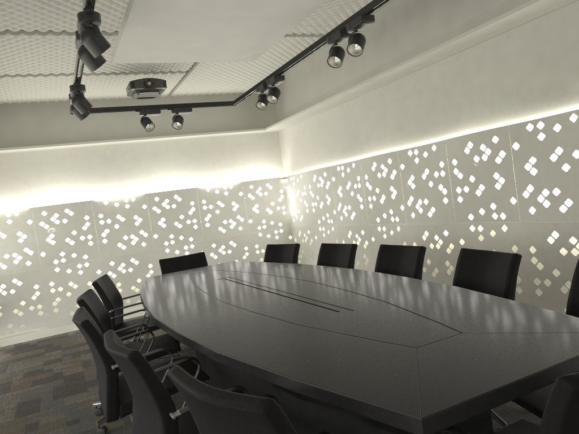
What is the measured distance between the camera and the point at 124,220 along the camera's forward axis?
5704mm

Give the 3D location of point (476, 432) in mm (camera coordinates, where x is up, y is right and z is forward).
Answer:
(-635, 551, 1479)

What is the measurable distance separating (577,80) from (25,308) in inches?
210

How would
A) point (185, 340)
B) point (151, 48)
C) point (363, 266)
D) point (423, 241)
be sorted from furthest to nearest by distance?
point (363, 266), point (423, 241), point (151, 48), point (185, 340)

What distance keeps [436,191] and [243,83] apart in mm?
2727

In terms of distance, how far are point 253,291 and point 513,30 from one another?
2380 mm

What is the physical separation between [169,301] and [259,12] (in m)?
1.66

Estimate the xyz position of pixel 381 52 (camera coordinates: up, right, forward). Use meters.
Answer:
(1.48, 0.83, 4.51)

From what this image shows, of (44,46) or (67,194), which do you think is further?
(67,194)

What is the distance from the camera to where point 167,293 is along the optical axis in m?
3.13

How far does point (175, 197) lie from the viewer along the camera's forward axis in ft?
20.0

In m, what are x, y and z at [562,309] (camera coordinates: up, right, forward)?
(-0.59, 1.73, 3.18)

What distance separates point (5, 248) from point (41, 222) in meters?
0.45

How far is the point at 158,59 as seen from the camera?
327cm

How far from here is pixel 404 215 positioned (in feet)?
14.6

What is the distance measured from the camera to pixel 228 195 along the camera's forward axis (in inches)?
246

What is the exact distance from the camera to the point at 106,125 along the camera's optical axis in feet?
18.9

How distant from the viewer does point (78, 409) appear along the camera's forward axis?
3175mm

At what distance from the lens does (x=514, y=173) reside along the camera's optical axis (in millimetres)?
3339

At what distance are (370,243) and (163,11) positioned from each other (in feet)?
10.3

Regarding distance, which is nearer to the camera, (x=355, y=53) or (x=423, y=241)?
(x=355, y=53)

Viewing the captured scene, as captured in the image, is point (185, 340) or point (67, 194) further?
point (67, 194)

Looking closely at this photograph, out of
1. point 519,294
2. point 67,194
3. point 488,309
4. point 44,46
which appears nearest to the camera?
point 488,309
